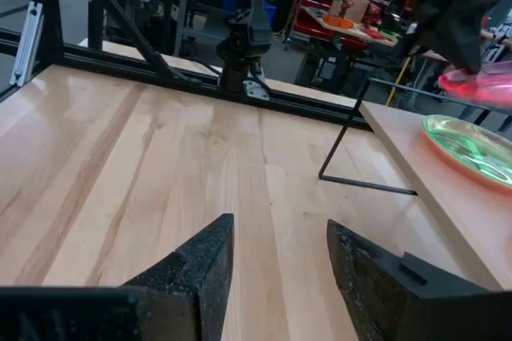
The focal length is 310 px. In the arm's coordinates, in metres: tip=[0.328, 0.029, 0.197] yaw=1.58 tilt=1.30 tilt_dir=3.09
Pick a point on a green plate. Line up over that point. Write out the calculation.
Green plate: at (478, 148)
Spot straight below the gripper: below the image
Error right in the image: about 0.295 m
Error up in the image: about 0.242 m
Image right, in the arm's axes = (cos(yaw), sin(yaw)) = (cos(1.58), sin(1.58)) = (-0.009, 1.000)
Image up, in the arm's axes = (-sin(yaw), cos(yaw)) = (-1.000, -0.009)
Move = error right * image right + error up * image up = 0.295 * (-0.009, 1.000) + 0.242 * (-1.000, -0.009) = (-0.245, 0.293) m
Target = tip + move = (0.328, 0.029) + (-0.245, 0.293) = (0.083, 0.322) m
Distance to move = sqrt((-0.245)^2 + 0.293^2) = 0.382 m
Lined up before moving (within 0.02 m)? 0.382 >= 0.02, so no
